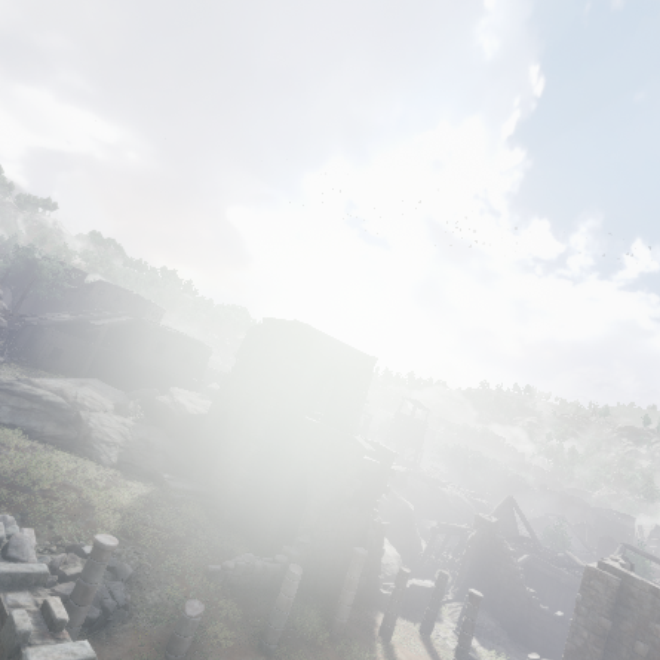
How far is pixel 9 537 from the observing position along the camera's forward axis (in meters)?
10.5

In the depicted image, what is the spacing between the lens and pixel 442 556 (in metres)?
39.5

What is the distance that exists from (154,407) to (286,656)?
17274 mm

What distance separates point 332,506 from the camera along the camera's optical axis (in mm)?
21276

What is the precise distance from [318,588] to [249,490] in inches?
222

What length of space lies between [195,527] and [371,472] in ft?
27.9

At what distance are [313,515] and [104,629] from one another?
9.15 metres

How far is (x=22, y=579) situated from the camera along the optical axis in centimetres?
865

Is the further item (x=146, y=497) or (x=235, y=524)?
(x=235, y=524)

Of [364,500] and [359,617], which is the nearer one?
[359,617]

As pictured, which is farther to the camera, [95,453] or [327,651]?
[95,453]

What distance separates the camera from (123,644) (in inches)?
568

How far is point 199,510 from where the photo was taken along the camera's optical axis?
2310 centimetres

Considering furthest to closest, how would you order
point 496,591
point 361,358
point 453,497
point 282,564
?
point 453,497
point 496,591
point 361,358
point 282,564

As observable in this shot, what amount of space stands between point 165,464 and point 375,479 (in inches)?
458

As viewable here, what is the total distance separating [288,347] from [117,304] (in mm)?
49646

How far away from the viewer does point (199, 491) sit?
25.4 m

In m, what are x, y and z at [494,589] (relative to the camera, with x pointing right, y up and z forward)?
(10.56, -16.44, 30.40)

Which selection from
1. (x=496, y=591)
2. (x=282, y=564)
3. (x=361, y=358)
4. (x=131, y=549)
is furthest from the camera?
(x=496, y=591)

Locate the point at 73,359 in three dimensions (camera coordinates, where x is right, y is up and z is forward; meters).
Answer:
(-19.10, -2.21, 37.56)

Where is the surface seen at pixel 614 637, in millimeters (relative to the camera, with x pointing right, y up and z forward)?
(10858, -11641, 17949)

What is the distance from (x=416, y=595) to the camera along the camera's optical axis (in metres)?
27.2

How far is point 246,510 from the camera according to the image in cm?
2474
